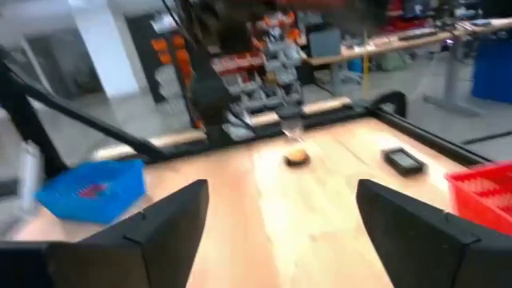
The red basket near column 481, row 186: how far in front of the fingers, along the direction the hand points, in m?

0.150 m from the fingertips.

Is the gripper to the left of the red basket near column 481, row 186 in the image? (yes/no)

yes

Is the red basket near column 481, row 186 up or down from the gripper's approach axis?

Go down.

